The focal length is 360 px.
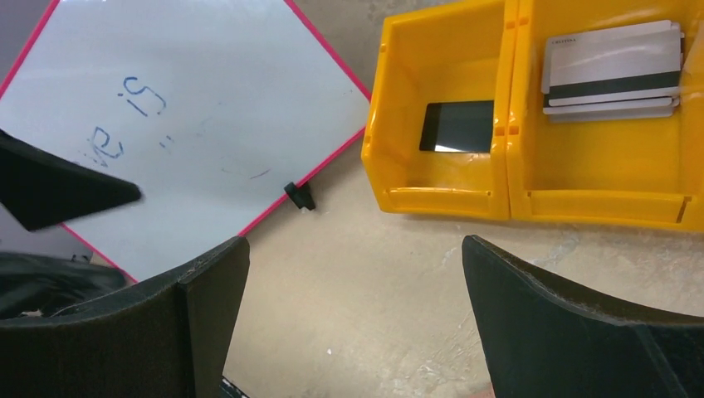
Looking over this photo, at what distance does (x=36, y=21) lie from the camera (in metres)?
0.541

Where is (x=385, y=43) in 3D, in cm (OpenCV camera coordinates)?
(2.5, -15.0, 33.3)

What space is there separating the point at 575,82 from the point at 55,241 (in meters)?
0.882

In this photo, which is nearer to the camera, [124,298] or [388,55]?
[124,298]

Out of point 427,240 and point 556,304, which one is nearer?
point 556,304

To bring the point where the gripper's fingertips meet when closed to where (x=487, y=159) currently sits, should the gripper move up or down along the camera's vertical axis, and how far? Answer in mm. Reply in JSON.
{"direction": "up", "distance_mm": 58}

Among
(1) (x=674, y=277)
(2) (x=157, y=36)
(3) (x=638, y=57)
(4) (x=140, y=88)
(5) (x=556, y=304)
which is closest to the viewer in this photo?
(5) (x=556, y=304)

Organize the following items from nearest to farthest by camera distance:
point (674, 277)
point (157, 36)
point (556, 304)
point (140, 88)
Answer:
point (556, 304) < point (674, 277) < point (157, 36) < point (140, 88)

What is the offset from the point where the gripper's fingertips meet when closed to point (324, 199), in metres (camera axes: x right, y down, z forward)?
(-0.040, -0.022, 0.281)

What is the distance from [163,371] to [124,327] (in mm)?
21

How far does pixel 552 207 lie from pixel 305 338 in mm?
285

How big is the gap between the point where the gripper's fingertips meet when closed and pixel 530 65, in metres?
0.213

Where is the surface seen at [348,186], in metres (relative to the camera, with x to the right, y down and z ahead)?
(-0.012, -0.021, 0.417)

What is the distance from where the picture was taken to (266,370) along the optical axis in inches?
16.55

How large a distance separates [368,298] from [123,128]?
333 mm

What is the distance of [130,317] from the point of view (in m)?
0.072

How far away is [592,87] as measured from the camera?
0.949 ft

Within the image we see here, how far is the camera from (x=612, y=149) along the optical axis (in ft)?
0.948

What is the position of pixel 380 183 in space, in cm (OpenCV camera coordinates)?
(2.0, -2.0, 33.2)

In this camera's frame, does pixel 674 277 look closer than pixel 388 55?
Yes

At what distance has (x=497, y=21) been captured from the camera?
30.6 cm

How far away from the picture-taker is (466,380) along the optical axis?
1.009ft

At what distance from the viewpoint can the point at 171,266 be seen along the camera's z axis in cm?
49.3

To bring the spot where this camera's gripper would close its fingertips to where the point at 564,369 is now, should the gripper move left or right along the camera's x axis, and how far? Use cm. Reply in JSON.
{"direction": "right", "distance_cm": 4.6}

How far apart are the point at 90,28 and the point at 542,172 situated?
18.01 inches

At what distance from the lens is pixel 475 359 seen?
12.14 inches

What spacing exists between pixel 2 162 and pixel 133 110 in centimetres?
19.9
